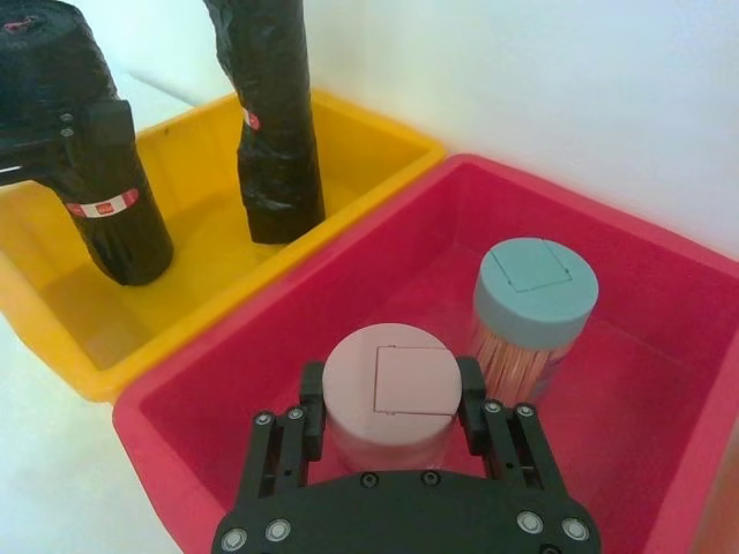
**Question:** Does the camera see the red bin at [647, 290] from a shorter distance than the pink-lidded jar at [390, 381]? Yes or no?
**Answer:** no

